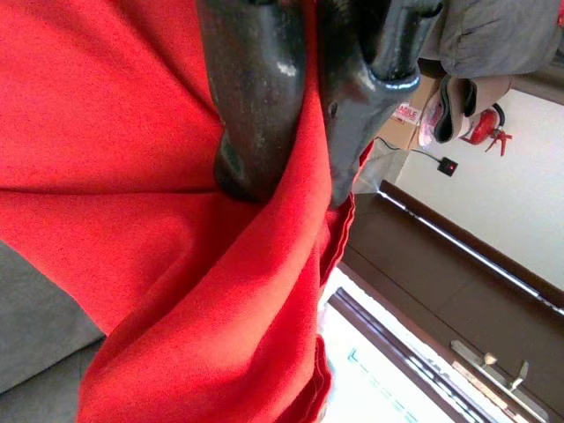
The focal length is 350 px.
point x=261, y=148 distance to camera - 63 mm
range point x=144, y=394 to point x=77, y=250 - 51 mm
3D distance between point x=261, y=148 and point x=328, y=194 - 15 mm
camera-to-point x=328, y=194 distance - 59 mm
